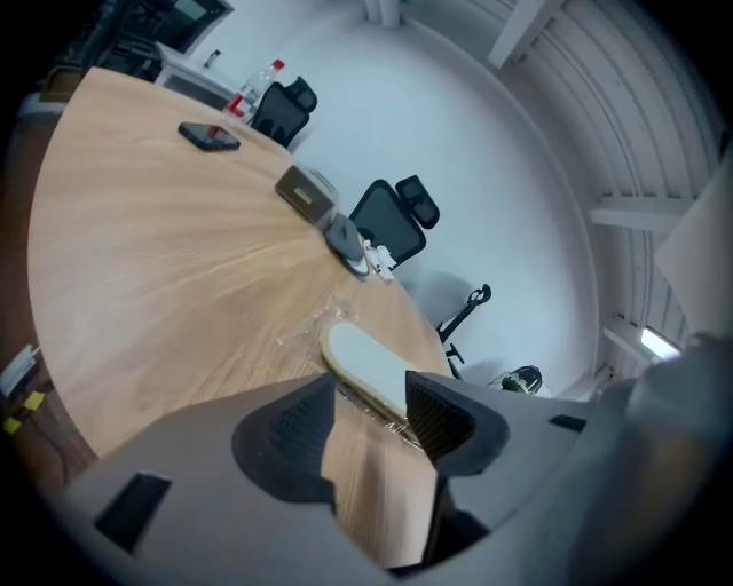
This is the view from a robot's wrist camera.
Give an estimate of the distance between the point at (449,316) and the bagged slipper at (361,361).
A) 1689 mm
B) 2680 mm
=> A
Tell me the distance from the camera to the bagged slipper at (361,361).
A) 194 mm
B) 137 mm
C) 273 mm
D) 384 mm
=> A
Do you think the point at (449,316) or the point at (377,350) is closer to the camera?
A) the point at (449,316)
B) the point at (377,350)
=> B
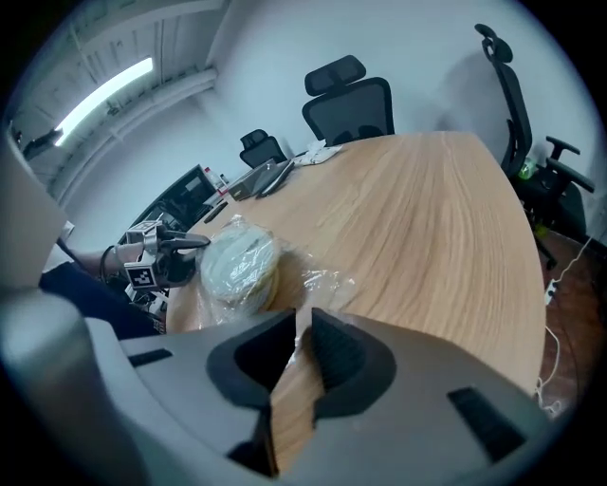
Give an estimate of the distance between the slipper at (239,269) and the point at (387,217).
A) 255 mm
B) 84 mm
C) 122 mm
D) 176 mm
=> D
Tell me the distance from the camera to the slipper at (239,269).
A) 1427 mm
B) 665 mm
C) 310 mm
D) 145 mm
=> D
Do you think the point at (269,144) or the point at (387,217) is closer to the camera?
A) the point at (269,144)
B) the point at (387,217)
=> B
